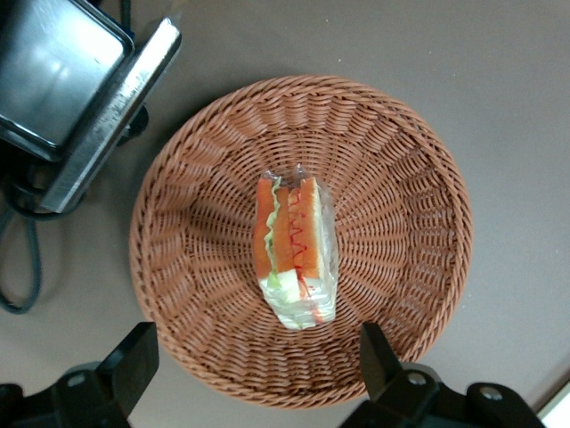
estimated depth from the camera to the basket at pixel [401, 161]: 0.312 meters
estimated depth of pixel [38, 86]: 0.243 meters
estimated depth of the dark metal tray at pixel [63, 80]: 0.248 meters
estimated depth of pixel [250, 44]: 0.306 meters
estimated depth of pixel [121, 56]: 0.253 meters
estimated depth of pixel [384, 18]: 0.315 meters
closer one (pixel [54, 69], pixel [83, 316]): Pixel [54, 69]
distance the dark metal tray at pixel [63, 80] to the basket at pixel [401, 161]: 0.276 meters
